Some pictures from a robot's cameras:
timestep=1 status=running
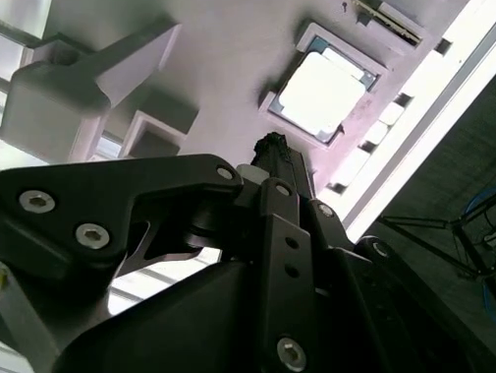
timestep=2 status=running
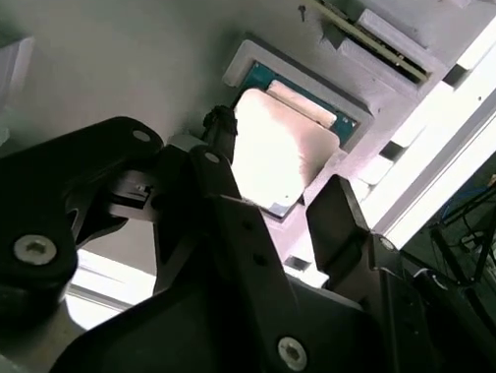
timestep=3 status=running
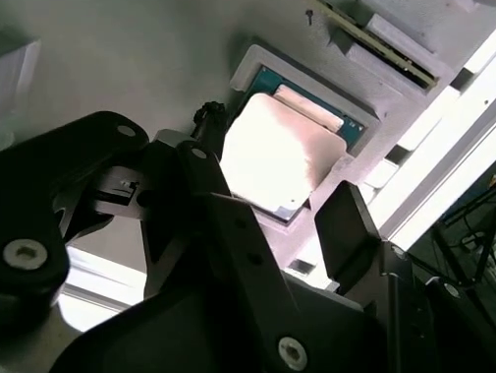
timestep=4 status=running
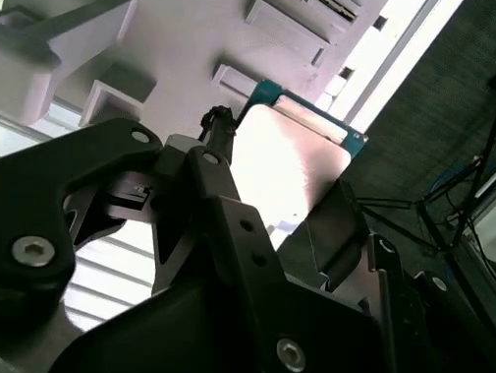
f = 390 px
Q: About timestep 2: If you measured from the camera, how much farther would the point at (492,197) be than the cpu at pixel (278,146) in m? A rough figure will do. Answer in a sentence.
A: The point at (492,197) sits 0.91 metres further back.
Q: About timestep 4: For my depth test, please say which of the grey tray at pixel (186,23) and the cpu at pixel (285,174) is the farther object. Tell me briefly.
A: Looks like the grey tray.
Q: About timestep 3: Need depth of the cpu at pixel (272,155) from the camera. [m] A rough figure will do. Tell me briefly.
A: About 0.15 metres from the camera.
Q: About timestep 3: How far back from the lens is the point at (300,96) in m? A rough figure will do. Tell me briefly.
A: About 0.14 metres.
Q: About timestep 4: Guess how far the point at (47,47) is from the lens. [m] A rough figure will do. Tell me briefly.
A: Approximately 0.15 metres.
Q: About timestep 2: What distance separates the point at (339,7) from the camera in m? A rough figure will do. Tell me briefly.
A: About 0.14 metres.
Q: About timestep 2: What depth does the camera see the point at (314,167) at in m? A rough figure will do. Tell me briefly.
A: 0.16 metres from the camera.
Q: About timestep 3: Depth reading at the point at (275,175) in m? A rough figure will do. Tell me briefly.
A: Roughly 0.16 metres from the viewpoint.
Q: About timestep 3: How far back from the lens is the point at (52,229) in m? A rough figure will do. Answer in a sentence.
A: The depth is 0.07 metres.
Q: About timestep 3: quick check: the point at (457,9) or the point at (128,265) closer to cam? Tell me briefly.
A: The point at (457,9), by the look of it.
